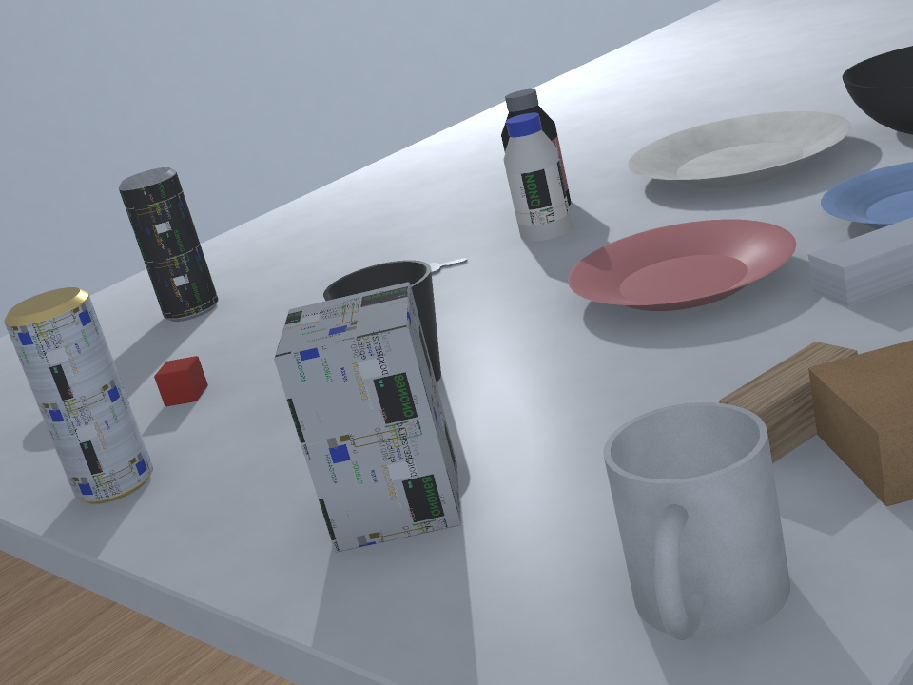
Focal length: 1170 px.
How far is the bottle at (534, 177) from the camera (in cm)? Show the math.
True size ≈ 11.2 cm
Opposite edges: (521, 114), (548, 239)
Size in pixels = √((548 - 521)² + (239 - 114)²) = 128 px
Depth = focal length · true size / size in pixels = 1170 · 11.2 / 128 = 102.4 cm
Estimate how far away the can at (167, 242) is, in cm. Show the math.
True size ≈ 13.9 cm
Opposite edges: (144, 171), (193, 318)
Size in pixels = √((193 - 144)² + (318 - 171)²) = 155 px
Depth = focal length · true size / size in pixels = 1170 · 13.9 / 155 = 104.9 cm
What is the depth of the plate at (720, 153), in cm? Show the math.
True size ≈ 20.0 cm
Opposite edges: (631, 170), (849, 131)
Size in pixels = √((849 - 631)² + (170 - 131)²) = 221 px
Depth = focal length · true size / size in pixels = 1170 · 20.0 / 221 = 105.9 cm
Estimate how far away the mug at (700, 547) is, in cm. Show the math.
True size ≈ 10.3 cm
Opposite edges: (679, 404), (714, 637)
Size in pixels = √((714 - 679)² + (637 - 404)²) = 236 px
Depth = focal length · true size / size in pixels = 1170 · 10.3 / 236 = 51.1 cm
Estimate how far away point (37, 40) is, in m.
3.954
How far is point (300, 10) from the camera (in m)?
3.871
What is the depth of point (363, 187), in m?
1.401
